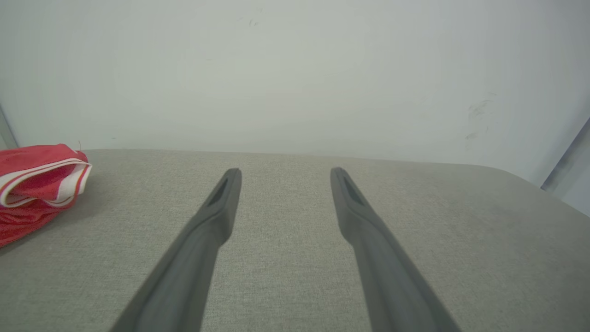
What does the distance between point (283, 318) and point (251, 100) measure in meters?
0.522

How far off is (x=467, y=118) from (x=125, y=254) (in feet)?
3.063

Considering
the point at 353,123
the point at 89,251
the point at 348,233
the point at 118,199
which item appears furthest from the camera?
the point at 353,123

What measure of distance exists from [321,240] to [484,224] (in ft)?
0.879

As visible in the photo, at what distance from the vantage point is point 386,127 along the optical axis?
2.303ft

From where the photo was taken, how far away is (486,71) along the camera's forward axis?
2.174 feet

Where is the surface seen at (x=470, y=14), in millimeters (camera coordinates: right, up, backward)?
(482, 394, -582)

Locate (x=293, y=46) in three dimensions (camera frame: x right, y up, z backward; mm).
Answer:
(-1, 284, -563)

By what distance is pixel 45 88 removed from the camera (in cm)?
52.8

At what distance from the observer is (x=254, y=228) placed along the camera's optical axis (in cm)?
27.4

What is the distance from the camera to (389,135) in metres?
0.717

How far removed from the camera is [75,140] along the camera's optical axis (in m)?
0.596

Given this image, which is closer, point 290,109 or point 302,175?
point 302,175

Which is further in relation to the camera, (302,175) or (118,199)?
(302,175)

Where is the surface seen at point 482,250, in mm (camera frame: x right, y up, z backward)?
(249, -120, -285)

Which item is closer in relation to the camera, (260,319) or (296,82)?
(260,319)

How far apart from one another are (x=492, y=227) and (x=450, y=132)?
510 millimetres

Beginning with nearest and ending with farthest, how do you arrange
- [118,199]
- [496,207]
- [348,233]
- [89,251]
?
[348,233] < [89,251] < [118,199] < [496,207]

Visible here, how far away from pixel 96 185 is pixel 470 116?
98.3 centimetres

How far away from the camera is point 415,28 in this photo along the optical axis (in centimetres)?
58.1

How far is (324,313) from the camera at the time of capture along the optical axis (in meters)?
0.200

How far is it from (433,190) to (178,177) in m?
0.444

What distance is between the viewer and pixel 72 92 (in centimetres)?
54.1
